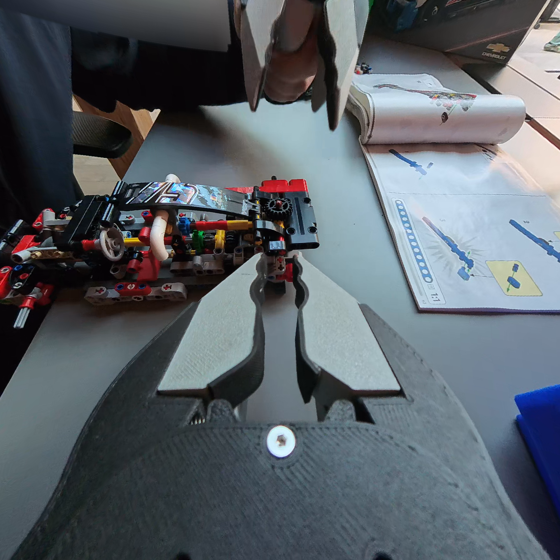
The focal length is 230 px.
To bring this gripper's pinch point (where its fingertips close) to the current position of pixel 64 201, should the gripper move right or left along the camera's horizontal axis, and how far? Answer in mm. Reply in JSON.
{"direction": "left", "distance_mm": 231}

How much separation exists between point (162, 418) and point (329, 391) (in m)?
0.044

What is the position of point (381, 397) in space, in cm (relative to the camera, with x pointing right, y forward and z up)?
(2.7, 6.3, -3.2)

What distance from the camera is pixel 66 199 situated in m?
0.255

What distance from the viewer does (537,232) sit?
23.6 centimetres

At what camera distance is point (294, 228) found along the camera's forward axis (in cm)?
17.4

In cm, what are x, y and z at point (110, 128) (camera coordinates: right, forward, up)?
(-25.6, 35.6, 22.9)

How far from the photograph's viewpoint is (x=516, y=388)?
160mm

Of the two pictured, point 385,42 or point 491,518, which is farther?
point 385,42

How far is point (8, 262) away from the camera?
0.537ft

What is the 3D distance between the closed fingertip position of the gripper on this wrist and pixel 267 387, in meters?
0.087

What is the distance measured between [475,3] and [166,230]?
0.794 metres

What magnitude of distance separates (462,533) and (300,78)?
1.020ft

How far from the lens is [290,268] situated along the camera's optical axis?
183 millimetres

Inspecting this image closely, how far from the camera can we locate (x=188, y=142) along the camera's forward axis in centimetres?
32.3

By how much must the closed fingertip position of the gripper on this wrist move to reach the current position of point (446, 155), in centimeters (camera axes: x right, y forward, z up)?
(21.9, 15.6, 15.0)

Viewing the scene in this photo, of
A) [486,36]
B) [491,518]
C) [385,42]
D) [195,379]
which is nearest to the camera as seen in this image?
[491,518]

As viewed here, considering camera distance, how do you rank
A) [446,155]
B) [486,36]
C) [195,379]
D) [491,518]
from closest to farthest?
1. [491,518]
2. [195,379]
3. [446,155]
4. [486,36]

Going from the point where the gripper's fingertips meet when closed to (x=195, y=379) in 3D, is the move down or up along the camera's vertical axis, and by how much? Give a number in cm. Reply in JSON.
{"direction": "down", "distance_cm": 4.2}

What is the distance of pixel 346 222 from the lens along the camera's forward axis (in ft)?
0.802

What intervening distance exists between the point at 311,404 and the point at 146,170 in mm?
312

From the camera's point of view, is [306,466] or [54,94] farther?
[54,94]

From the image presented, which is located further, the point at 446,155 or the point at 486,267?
the point at 446,155

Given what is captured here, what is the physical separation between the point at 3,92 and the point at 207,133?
0.199 metres

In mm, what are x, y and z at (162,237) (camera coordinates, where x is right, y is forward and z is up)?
(-71, 141, 25)

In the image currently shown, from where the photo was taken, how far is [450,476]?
4.5 cm
